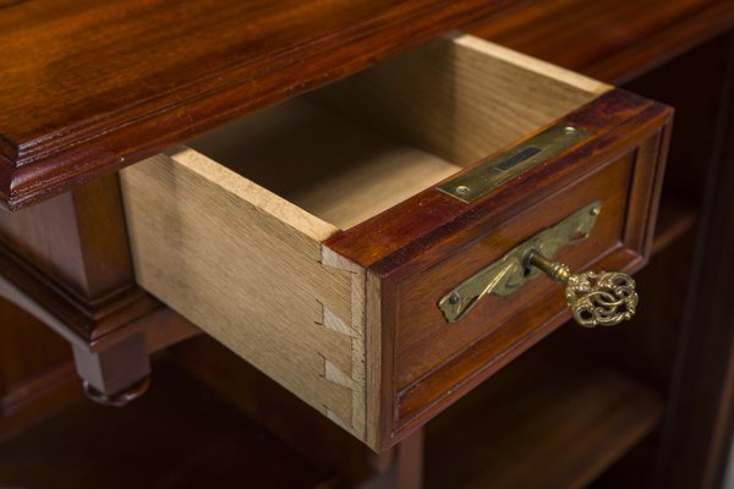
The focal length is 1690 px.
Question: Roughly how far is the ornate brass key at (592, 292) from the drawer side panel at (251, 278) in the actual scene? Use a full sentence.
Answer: Taking depth into account, the ornate brass key at (592, 292) and the drawer side panel at (251, 278) are 14.5 cm apart.

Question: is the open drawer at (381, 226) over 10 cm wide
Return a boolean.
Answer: true

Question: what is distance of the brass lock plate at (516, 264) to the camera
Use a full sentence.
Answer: From the viewpoint of this photo, the brass lock plate at (516, 264) is 74.1 cm away.

